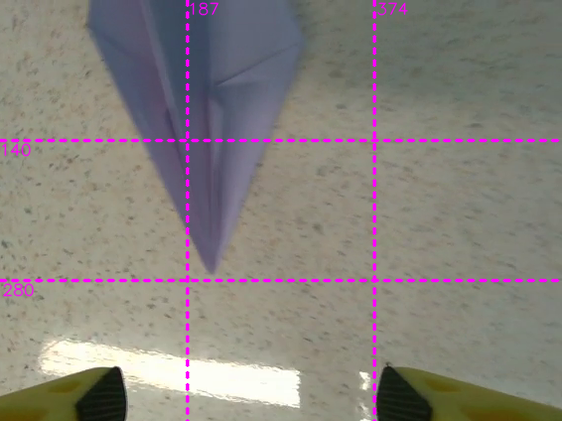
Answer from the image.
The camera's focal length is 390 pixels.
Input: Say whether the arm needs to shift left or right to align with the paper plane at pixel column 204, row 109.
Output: left
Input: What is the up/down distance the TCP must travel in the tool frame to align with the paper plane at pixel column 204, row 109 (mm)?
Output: Moving 43 mm up aligns it.
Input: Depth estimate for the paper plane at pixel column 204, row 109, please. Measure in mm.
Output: About 216 mm.
